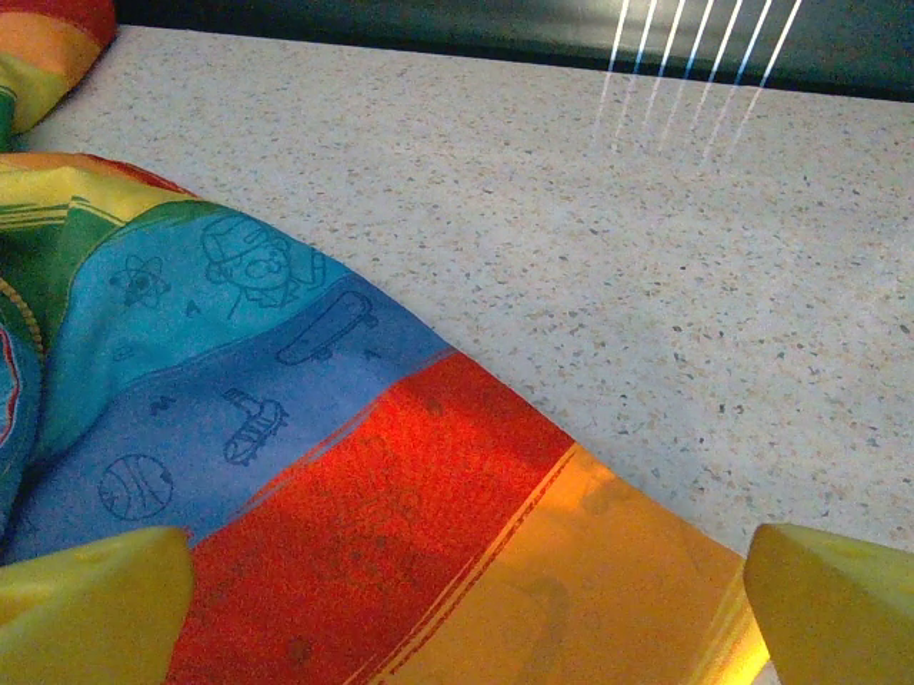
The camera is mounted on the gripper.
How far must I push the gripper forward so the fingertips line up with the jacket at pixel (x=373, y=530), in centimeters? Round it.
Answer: roughly 5 centimeters
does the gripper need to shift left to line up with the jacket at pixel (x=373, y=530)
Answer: yes
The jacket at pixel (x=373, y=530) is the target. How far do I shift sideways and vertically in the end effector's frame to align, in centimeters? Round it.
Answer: 3 centimeters left, then 4 centimeters down
